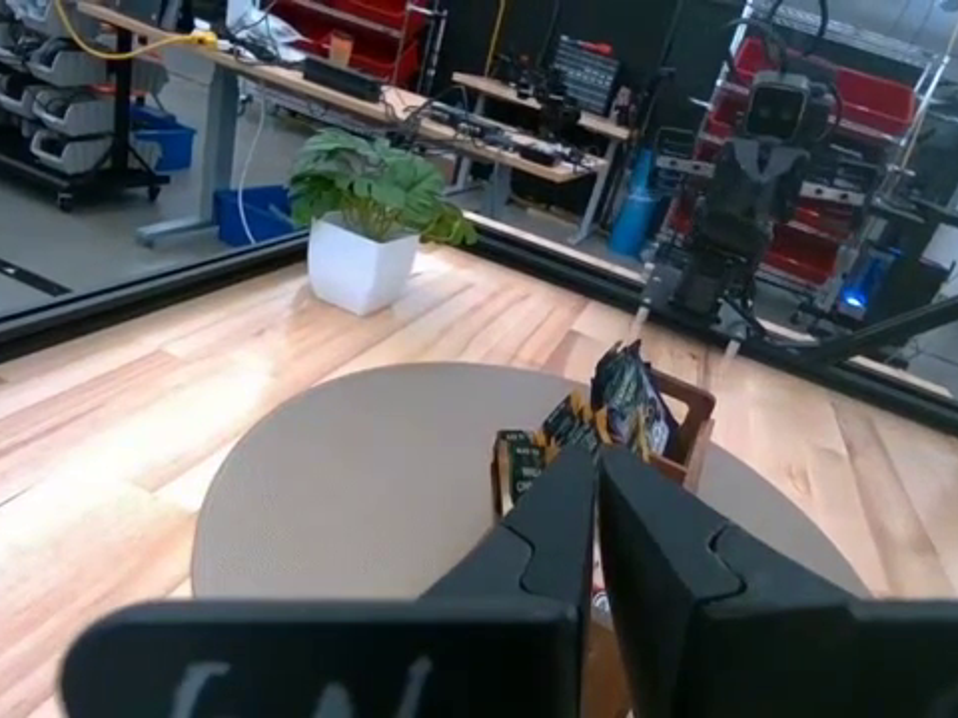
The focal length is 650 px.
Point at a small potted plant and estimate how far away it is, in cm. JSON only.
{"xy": [366, 188], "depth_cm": 47.0}
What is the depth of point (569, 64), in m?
4.69
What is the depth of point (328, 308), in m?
0.53
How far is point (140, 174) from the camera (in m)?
2.86
